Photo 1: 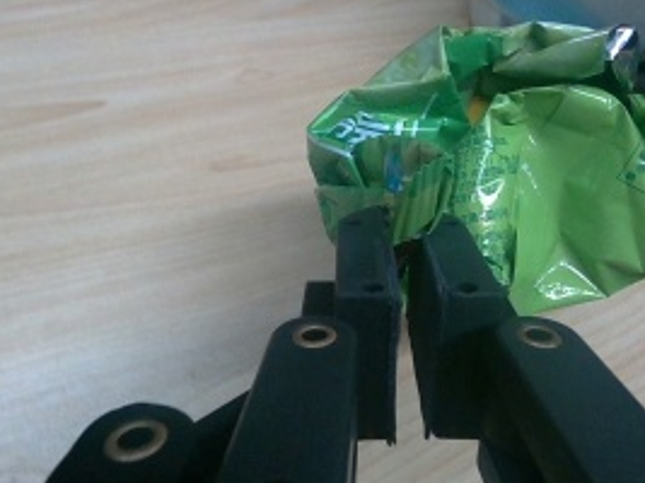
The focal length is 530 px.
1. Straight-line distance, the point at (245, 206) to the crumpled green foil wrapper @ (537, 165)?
~5.2 inches
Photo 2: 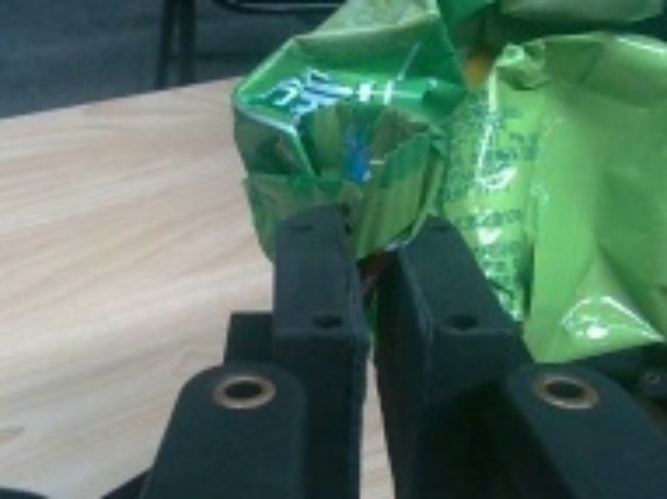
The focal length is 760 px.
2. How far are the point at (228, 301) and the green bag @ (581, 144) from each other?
~9.5 inches
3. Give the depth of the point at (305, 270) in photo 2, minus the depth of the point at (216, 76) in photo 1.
-7.1 inches
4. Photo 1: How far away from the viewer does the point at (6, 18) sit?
~10.8 inches
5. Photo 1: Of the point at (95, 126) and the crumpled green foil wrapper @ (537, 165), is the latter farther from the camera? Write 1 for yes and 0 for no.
0
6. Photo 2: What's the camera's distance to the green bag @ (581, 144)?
~5.0 inches
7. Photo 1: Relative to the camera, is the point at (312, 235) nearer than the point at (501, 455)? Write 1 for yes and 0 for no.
0
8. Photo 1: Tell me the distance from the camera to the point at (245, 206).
~8.8 inches
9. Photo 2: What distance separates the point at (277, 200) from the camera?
~4.7 inches
